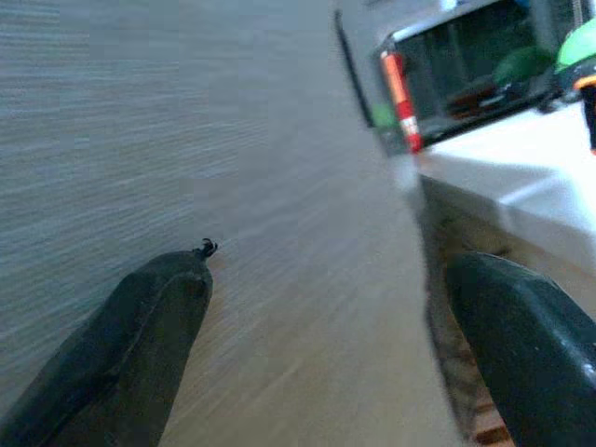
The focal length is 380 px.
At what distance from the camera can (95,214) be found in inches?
3.28

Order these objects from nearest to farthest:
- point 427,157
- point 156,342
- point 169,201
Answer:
point 156,342 < point 169,201 < point 427,157

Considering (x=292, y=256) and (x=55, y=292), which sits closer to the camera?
(x=55, y=292)

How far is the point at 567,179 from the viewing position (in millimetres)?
387

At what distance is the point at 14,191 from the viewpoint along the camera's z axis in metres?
0.072

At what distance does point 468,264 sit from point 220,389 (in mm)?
70

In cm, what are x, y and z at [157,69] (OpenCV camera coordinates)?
(-3.7, -4.0, 9.9)

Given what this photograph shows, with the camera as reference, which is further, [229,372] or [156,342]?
[229,372]

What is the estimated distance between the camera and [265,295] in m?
0.121

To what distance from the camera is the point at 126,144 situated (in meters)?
0.089

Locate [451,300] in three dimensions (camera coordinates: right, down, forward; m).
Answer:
(0.039, 0.020, 0.099)

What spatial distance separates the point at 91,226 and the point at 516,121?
0.885 metres

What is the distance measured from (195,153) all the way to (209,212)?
0.67 inches

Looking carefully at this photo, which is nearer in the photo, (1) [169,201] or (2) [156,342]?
(2) [156,342]

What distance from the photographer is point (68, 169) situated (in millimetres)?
79

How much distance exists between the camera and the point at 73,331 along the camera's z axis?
6.5 centimetres

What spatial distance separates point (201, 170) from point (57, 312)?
50mm

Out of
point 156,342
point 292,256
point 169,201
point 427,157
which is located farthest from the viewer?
point 427,157

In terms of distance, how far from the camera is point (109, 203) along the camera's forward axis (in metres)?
0.085

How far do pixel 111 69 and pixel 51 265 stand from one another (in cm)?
4.7

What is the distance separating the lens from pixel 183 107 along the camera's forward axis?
0.105 meters

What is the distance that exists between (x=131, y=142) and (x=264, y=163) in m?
0.052

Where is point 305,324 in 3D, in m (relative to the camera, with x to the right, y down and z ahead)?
(0.002, 0.037, 0.136)
